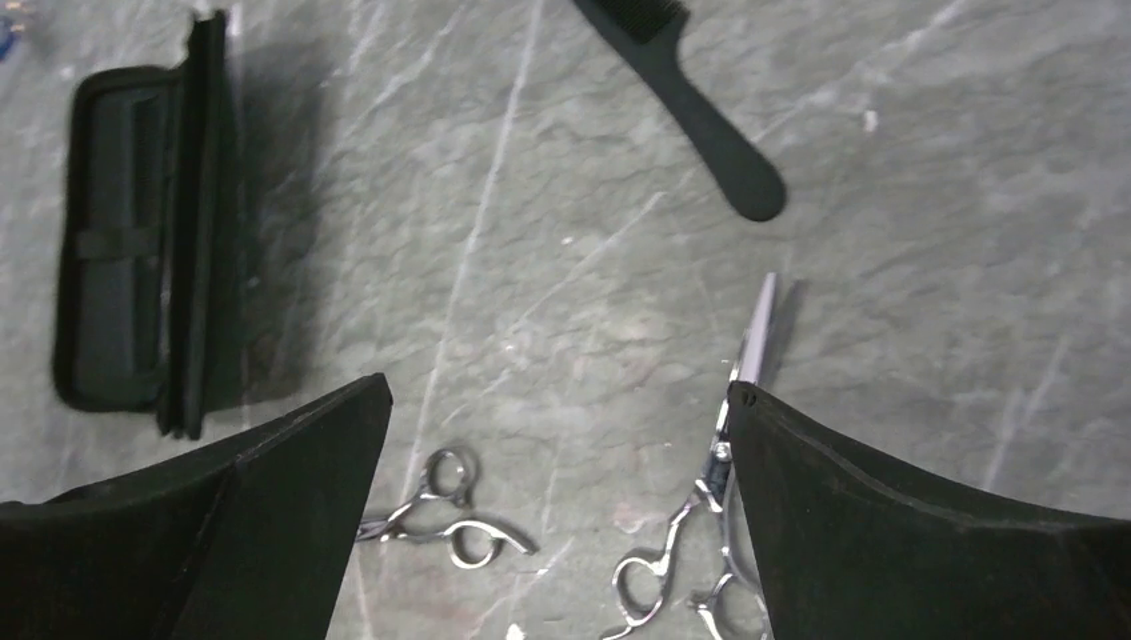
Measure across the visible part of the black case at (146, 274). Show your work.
Real size ~ 21.8 cm
Edge pixels: (136, 411), (162, 68)
Apparent size = sqrt((162 - 136)**2 + (411 - 68)**2) = 344 px
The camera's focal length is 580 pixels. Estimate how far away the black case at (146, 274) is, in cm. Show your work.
Distance from the camera = focal length * real size / apparent size = 580 * 21.8 / 344 = 36.8 cm
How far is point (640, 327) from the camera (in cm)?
24.7
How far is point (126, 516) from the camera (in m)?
0.064
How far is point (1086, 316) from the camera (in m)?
0.189
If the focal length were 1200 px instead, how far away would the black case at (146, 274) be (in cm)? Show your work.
Distance from the camera = focal length * real size / apparent size = 1200 * 21.8 / 344 = 76.0 cm
